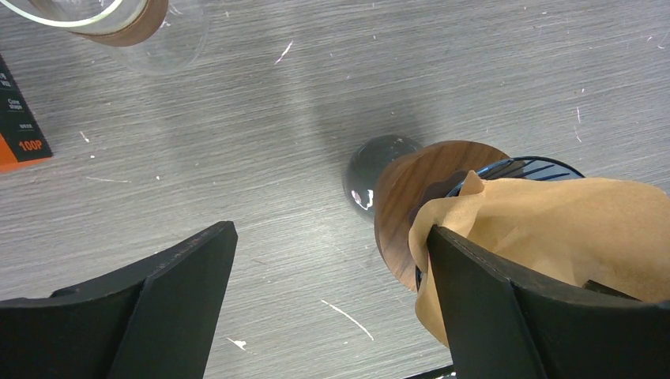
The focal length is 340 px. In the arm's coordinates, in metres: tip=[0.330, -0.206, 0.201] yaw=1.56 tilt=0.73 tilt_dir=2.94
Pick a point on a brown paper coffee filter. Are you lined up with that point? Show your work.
Brown paper coffee filter: pixel (580, 229)
Where the gripper would land if lowered vertically: (299, 180)
Gap right in the image ≈ 0.106 m
Gap up in the image ≈ 0.003 m
Image right, in the arm's axes = (cos(yaw), sin(yaw)) = (cos(1.56), sin(1.56)) = (0.011, 1.000)
Image up, in the arm's axes = (-sin(yaw), cos(yaw)) = (-1.000, 0.011)
Move = gap right * image right + gap up * image up = 0.106 * (0.011, 1.000) + 0.003 * (-1.000, 0.011) = (-0.002, 0.106) m
New position = tip + move = (0.330, -0.206) + (-0.002, 0.106) = (0.328, -0.100) m
Distance to move = sqrt((-0.002)^2 + 0.106^2) = 0.106 m
Lined up (within 0.02 m)? 0.106 >= 0.02, so no
